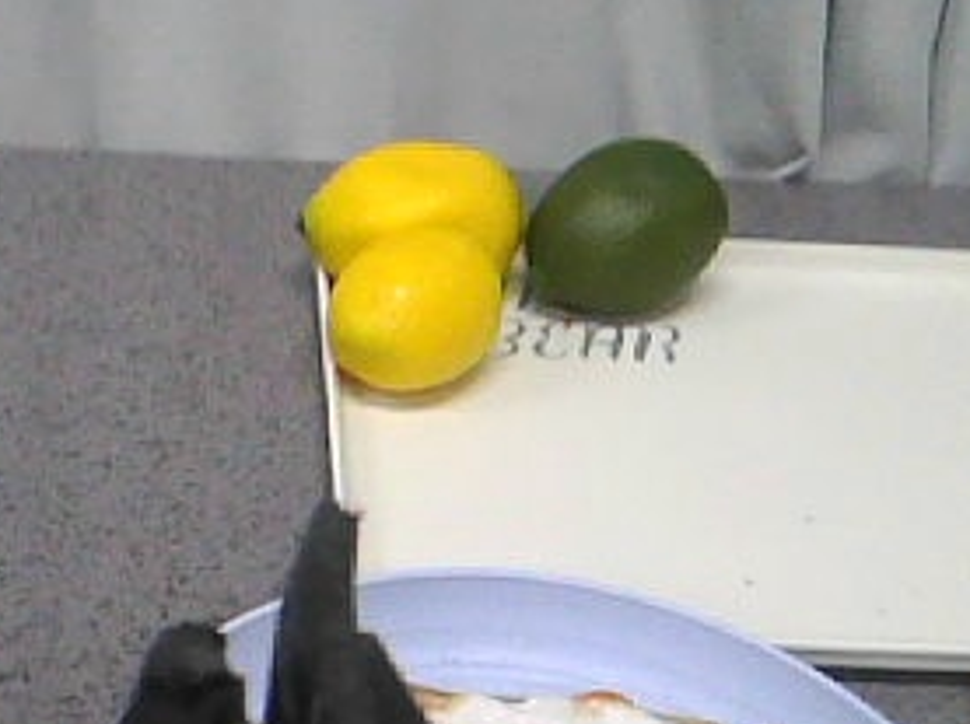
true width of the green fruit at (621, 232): 7.5cm
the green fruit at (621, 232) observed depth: 65.5cm
